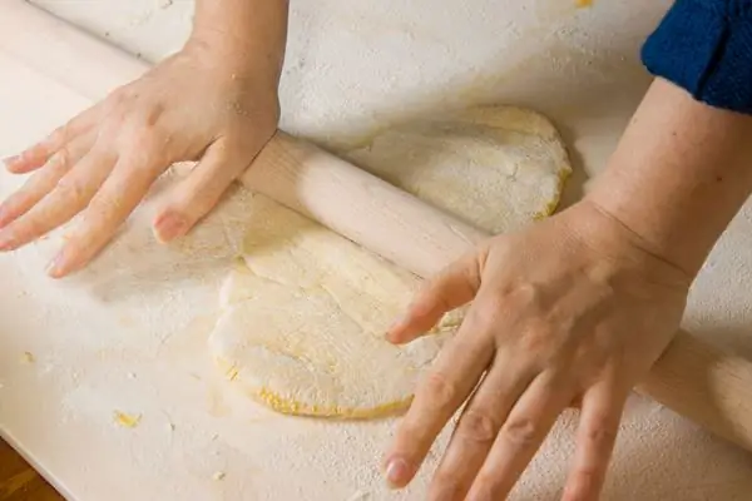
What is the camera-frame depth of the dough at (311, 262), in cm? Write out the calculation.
Edges: (506, 106), (279, 412)
Physical size across the line of sight ≈ 19.7 cm
Size in pixels = √((506 - 279)² + (412 - 106)²) = 381 px
Focal length ≈ 1790 px
Distance = focal length × physical size / size in pixels = 1790 × 19.7 / 381 = 92.6 cm
